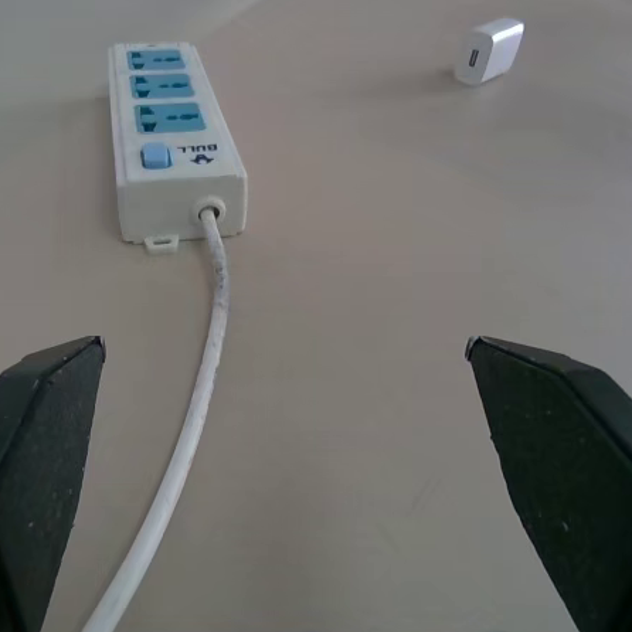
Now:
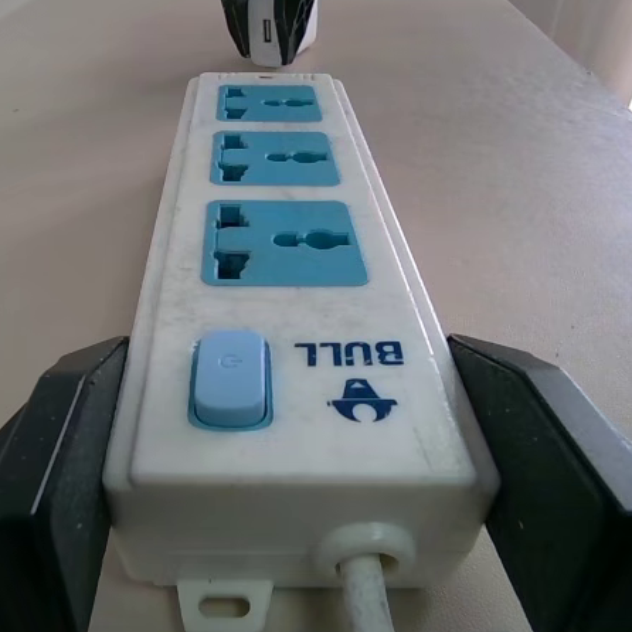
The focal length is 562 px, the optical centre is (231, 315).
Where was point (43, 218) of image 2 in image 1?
[307, 155]
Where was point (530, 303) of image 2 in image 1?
[578, 263]
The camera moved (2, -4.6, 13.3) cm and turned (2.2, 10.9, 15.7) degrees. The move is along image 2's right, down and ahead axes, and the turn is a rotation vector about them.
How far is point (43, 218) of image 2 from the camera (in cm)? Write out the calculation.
In image 1: (307, 155)
Lens distortion: small
With the camera's turn undone = (307, 155) rotated by (-2.2, -10.9, -15.7) degrees = (158, 178)
Shift in x = 158 − 43 = 115 px
Pixels from centre = 158 − 231 = -73 px
Depth = (focal length × move right − pixels from centre × move ahead) ÷ shift = (562 × 2 − (-73) × 13.3) ÷ 115 = (1124 − (-970.9)) ÷ 115 = 2094.9 ÷ 115 = 18.2 cm
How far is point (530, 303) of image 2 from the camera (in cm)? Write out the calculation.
In image 1: (578, 263)
Lens distortion: small
With the camera's turn undone = (578, 263) rotated by (-2.2, -10.9, -15.7) degrees = (423, 218)
Shift in x = 423 − 530 = -107 px
Pixels from centre = 423 − 231 = 192 px
Depth = (focal length × move right − pixels from centre × move ahead) ÷ shift = (562 × 2 − 192 × 13.3) ÷ (-107) = (1124 − 2553.6) ÷ (-107) = -1429.6 ÷ (-107) = 13.4 cm
